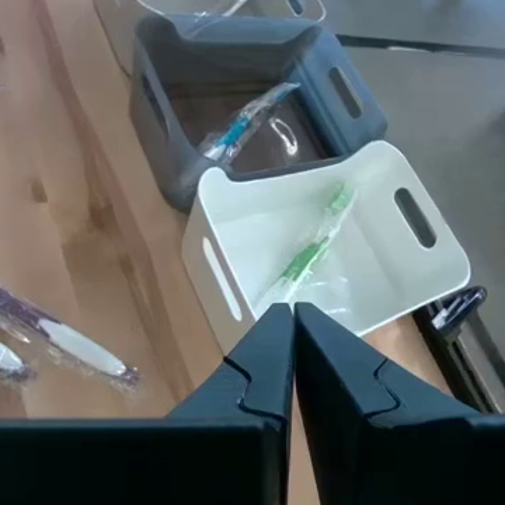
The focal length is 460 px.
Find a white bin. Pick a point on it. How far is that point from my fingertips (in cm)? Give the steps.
Where the fingertips would meet: at (302, 326), depth ≈ 10.9 cm
White bin: at (380, 275), depth ≈ 41.9 cm
Ahead = object depth − fingertip depth = 41.9 − 10.9 = 31.0 cm
Right of the fingertips ≈ 10.2 cm
Down from the fingertips ≈ 0.7 cm
Total distance = √(ahead² + right² + down²) = √(31.0² + 10.2² + 0.7²) = 32.6 cm
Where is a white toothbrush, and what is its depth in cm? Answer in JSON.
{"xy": [16, 310], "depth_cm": 28.7}
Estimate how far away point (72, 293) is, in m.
0.308
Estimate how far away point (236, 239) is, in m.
0.377
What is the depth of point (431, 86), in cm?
222.7
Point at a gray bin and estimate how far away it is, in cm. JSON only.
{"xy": [206, 70], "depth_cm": 41.7}
